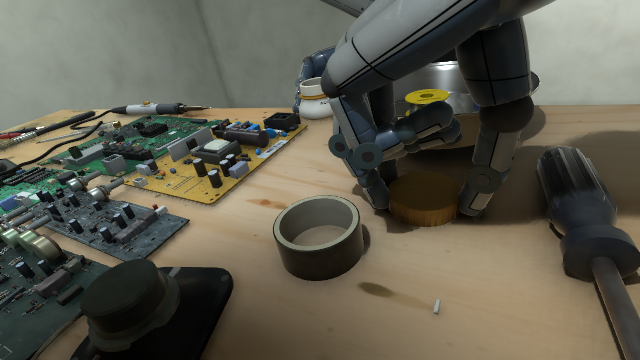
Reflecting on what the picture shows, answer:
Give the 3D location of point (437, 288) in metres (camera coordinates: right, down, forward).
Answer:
(0.055, 0.051, 0.148)

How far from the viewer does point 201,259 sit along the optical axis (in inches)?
7.65

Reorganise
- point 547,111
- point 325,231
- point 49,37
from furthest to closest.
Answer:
1. point 49,37
2. point 547,111
3. point 325,231

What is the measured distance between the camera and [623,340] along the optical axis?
102 mm

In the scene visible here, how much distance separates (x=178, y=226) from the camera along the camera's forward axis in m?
0.223

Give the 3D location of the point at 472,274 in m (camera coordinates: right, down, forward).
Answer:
(0.073, 0.045, 0.152)

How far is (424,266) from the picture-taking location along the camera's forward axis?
161 millimetres

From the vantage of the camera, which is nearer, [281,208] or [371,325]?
[371,325]

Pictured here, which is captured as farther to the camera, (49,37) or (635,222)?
(49,37)

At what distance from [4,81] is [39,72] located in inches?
6.61

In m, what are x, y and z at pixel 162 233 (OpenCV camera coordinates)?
(-0.109, 0.037, 0.219)

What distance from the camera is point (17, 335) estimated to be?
163 mm

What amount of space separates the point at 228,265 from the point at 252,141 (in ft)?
0.499

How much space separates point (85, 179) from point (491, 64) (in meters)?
0.339

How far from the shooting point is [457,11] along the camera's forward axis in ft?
0.313

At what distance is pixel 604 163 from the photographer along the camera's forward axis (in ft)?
0.680

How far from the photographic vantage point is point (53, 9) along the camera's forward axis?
1793mm

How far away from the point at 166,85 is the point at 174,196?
255.5 centimetres

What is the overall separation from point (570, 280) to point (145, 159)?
0.365 m

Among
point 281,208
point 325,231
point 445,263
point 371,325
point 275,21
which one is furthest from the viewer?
point 275,21

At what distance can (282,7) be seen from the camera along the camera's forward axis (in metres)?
2.353

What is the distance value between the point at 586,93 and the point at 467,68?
2.293m

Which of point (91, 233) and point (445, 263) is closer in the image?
point (445, 263)
